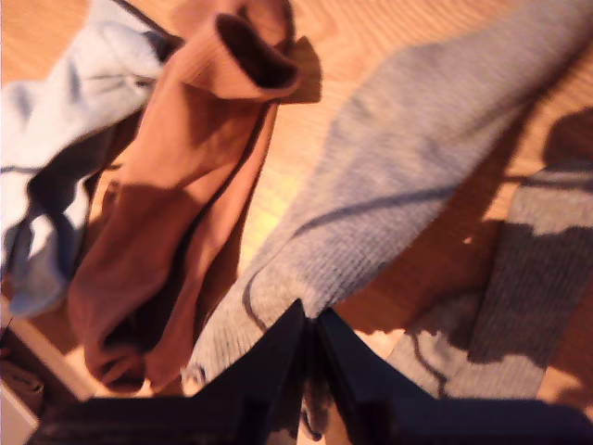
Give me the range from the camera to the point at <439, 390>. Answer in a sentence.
In camera coordinates, the point at <439, 390> has a depth of 8.7 inches.
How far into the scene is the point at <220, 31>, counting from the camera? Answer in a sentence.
Along the camera's viewing axis, the point at <220, 31> is 7.3 inches out.
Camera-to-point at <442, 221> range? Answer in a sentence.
In this image, the depth of the point at <442, 221> is roughly 8.7 inches.
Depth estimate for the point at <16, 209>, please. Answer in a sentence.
The estimated depth of the point at <16, 209> from the camera is 11.0 inches.
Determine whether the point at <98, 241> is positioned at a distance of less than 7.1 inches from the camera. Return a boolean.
false
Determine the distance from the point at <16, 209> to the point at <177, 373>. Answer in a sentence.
The point at <177, 373> lies at a distance from the point at <16, 209> of about 6.0 inches.
